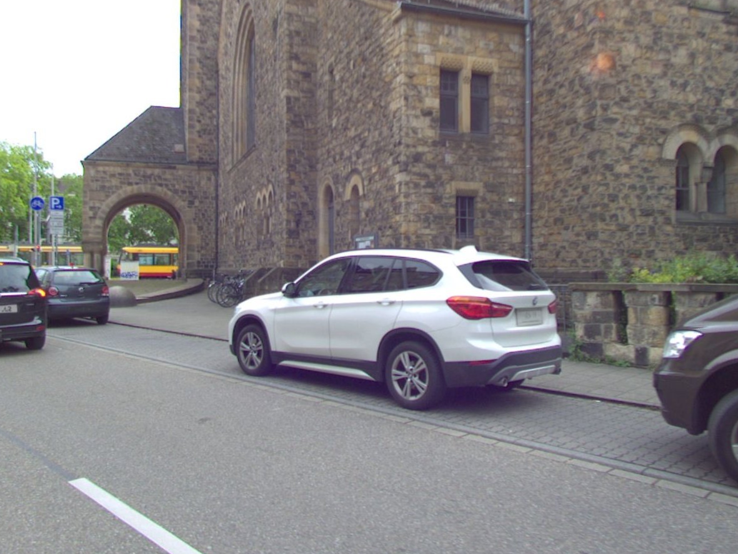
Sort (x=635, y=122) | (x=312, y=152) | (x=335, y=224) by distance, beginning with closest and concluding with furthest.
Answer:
(x=635, y=122) < (x=335, y=224) < (x=312, y=152)

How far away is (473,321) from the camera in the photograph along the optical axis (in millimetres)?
5791

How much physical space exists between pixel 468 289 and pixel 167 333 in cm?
934

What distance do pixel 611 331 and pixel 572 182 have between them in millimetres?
5289

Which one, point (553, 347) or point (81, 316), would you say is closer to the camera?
point (553, 347)

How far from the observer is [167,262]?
63.2 metres

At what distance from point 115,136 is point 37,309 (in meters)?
26.3

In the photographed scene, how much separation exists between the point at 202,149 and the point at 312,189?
16699mm

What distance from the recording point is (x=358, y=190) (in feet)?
54.6

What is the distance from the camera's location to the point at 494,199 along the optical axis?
1431cm

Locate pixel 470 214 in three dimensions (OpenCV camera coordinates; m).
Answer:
(2.36, -1.43, 14.66)

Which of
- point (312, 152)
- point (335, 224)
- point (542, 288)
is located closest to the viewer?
point (542, 288)

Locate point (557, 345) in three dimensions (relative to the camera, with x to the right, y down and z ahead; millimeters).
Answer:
(1930, 675, 6582)

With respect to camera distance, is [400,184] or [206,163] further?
[206,163]

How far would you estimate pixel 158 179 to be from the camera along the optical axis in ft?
109

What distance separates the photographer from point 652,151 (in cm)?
1295

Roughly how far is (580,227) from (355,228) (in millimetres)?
5965

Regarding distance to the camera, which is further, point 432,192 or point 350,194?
point 350,194

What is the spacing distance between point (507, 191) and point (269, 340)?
27.9 ft

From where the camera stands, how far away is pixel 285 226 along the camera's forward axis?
1932cm

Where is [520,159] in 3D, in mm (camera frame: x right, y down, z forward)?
(3490, -2655, 14588)

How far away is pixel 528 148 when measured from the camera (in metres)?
14.4

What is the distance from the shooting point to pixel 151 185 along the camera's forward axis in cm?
3296
